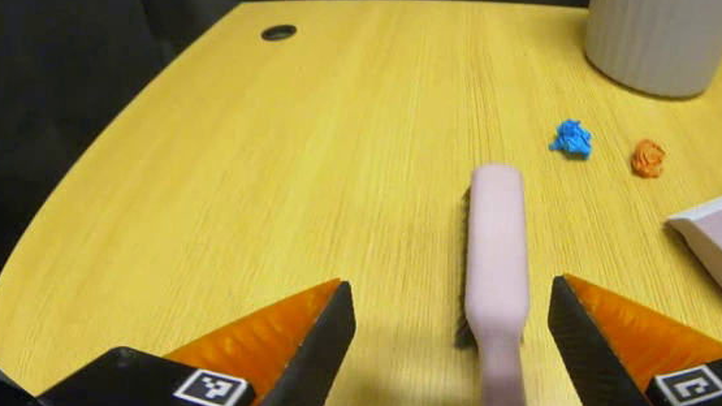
Q: Compare the surface at <237, 298> with the surface at <485, 259>: which one is closer to the camera? Tell me briefly.
A: Should be the surface at <485, 259>.
Q: the surface at <331, 4> or the surface at <605, 12> nearer to camera
Tell me briefly.
A: Looks like the surface at <605, 12>.
Q: How far does the camera sit from the surface at <617, 21>? (Unit: mm) No need to be exact. Answer in a sentence.
A: The surface at <617, 21> sits about 292 millimetres away.
Q: Does the worktop @ <279, 160> lie beyond 260 millimetres of the camera? (yes/no)
A: Yes.
Q: Depth of the surface at <316, 391> from the viewer? (Unit: mm) No need to be exact. Tell me briefly.
A: Approximately 114 millimetres.
Q: Say how far the worktop @ <279, 160> is from the surface at <316, 381>. (Unit: mm) No need to be exact. Answer in a sentence.
A: My estimate is 238 millimetres.
Q: depth from camera for the surface at <316, 381>
(Unit: mm) No need to be exact. Answer in a sentence.
A: It's roughly 116 millimetres from the lens.
Q: Kindly provide the distance between the surface at <316, 391> and the surface at <617, 21>. (Unit: mm) No need to be exact. Tell me briefly.
A: 399 millimetres or so.
